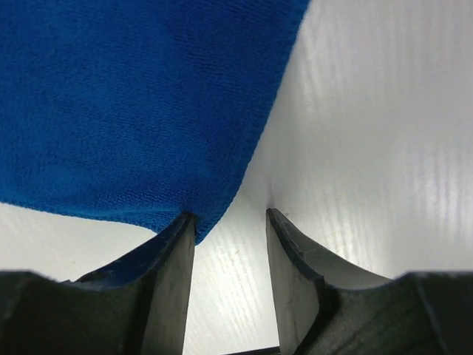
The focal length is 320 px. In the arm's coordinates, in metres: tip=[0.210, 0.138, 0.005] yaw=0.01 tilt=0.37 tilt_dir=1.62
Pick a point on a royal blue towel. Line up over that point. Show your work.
Royal blue towel: pixel (97, 100)
Going straight down, the gripper lands at: (230, 212)
Error right in the image: about -0.051 m
Error up in the image: about 0.055 m
Image right, in the arm's axes = (cos(yaw), sin(yaw)) = (cos(0.01), sin(0.01)) = (1.000, 0.010)
Image up, in the arm's axes = (-sin(yaw), cos(yaw)) = (-0.010, 1.000)
Move = error right * image right + error up * image up = -0.051 * (1.000, 0.010) + 0.055 * (-0.010, 1.000) = (-0.052, 0.054) m
New position = tip + move = (0.210, 0.138) + (-0.052, 0.054) = (0.158, 0.192) m
Distance to move = sqrt((-0.052)^2 + 0.054^2) = 0.075 m
Lined up before moving (within 0.02 m)? 0.075 >= 0.02, so no
